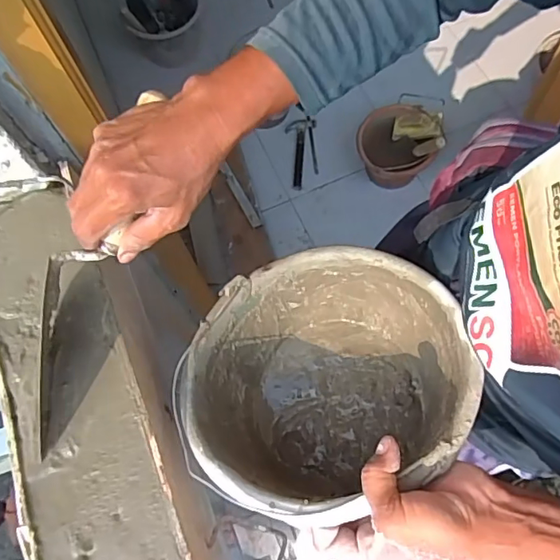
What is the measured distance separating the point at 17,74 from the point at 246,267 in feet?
3.667

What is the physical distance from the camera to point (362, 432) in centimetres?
53.4

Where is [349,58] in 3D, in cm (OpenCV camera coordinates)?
(5.4, -17.0, 40.3)

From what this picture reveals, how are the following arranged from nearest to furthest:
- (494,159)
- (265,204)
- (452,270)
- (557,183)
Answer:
(557,183) < (452,270) < (494,159) < (265,204)

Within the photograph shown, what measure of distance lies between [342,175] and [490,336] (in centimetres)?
136.3

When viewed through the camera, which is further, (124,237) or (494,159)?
(494,159)

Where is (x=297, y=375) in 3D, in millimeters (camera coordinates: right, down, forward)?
(19, 103, 570)

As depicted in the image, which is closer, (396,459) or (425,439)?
(396,459)

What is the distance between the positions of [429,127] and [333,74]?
121.8 centimetres

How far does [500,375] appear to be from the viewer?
383 mm

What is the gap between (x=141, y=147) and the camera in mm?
378

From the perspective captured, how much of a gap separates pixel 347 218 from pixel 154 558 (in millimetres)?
1383

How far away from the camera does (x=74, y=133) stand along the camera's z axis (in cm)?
55.0

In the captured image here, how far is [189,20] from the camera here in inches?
71.76

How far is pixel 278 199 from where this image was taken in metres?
1.670

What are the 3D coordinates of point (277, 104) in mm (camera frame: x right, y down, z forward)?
(-2, -133, 400)

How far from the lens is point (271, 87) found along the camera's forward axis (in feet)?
1.282

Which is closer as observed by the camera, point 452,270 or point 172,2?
point 452,270

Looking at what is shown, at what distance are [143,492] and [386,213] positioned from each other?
1.404 metres

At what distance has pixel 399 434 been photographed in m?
0.526

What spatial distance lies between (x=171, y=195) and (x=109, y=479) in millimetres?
231

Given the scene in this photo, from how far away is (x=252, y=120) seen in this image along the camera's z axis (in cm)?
39.3

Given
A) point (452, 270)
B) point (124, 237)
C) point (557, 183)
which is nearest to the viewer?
point (557, 183)
